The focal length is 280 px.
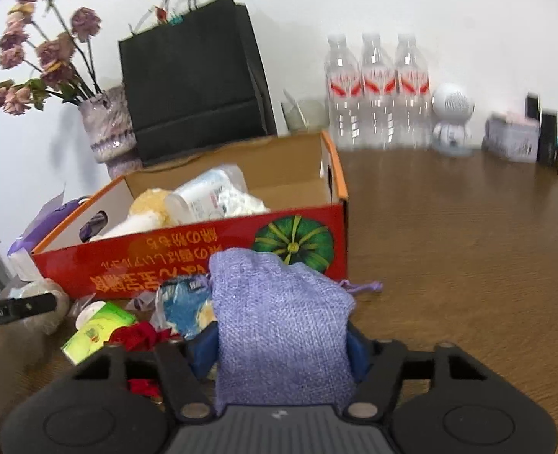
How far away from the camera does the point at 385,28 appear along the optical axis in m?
0.407

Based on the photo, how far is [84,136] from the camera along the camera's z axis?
621 mm

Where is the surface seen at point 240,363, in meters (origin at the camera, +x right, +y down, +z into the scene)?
(-0.015, 0.054, 0.104)

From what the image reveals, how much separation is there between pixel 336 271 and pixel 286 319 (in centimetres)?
9.4

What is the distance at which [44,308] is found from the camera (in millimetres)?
182

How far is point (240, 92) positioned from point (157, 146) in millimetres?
188

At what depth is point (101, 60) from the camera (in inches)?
19.77

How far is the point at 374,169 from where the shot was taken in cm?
41.0

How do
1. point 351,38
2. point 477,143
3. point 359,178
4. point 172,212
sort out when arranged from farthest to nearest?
1. point 477,143
2. point 351,38
3. point 359,178
4. point 172,212

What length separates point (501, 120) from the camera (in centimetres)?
38.9

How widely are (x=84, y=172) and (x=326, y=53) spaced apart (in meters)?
0.702

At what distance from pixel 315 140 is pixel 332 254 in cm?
22.4

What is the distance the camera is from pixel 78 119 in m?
0.596

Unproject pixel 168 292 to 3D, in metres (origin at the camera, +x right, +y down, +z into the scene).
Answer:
(-0.084, 0.048, 0.201)

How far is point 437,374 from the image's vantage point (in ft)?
0.208

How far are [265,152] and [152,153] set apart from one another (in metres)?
0.249

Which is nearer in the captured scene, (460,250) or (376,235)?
(460,250)

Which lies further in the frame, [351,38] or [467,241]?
[351,38]

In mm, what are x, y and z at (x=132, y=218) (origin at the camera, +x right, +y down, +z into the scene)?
(-157, -12, 278)

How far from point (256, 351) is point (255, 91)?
0.402 metres

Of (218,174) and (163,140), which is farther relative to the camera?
(163,140)

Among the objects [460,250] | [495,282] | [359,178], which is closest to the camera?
[495,282]

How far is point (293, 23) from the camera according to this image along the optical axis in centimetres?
43.4
